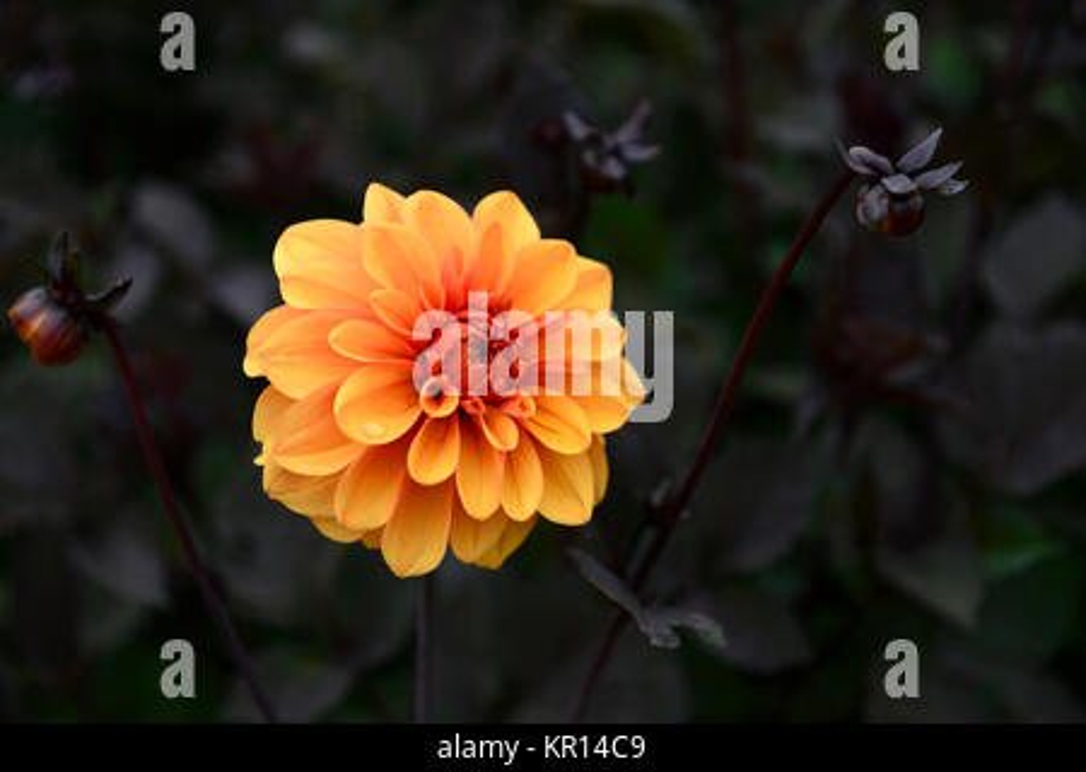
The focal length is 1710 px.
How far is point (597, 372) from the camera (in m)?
0.423
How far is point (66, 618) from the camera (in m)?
0.616
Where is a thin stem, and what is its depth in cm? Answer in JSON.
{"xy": [713, 433], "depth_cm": 45.2}
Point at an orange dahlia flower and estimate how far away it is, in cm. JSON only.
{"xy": [413, 377], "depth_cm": 42.6}
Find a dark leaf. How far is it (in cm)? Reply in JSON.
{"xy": [647, 613], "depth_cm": 45.2}
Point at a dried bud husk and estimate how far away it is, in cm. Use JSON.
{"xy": [49, 326], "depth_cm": 43.6}
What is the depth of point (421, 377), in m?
0.424
